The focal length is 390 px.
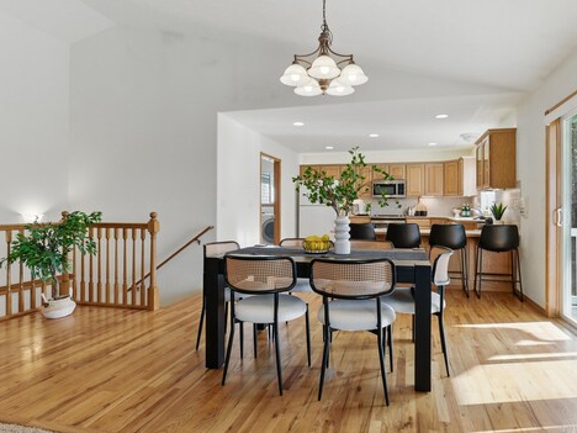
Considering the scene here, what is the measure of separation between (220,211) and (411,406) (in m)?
3.72

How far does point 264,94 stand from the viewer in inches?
193

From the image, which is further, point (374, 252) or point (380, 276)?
point (374, 252)

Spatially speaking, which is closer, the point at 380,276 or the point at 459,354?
the point at 380,276

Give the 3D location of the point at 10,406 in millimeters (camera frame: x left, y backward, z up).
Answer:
(1493, -2250, -1026)

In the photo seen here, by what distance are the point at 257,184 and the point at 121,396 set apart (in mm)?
4363

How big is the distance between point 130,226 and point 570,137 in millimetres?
4541

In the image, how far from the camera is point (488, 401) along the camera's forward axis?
2.09 metres

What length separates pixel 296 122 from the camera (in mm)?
5534

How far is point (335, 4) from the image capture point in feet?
10.4

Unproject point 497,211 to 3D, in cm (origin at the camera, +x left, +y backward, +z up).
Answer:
(-288, -508, 7)

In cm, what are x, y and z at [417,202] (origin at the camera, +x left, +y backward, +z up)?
(-283, -822, 30)

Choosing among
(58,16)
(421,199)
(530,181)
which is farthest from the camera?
(421,199)

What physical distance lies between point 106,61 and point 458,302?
5651mm

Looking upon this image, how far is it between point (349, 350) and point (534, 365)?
128 cm

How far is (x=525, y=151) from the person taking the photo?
4217 millimetres

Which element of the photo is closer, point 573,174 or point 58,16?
point 573,174

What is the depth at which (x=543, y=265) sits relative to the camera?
3.72m

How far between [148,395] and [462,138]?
6.10 metres

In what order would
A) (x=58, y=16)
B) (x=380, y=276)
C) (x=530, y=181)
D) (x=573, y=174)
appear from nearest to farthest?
(x=380, y=276)
(x=573, y=174)
(x=530, y=181)
(x=58, y=16)

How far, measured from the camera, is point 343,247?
265 centimetres

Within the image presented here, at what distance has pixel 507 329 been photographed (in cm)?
328

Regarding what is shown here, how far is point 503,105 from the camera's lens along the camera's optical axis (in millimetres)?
4505
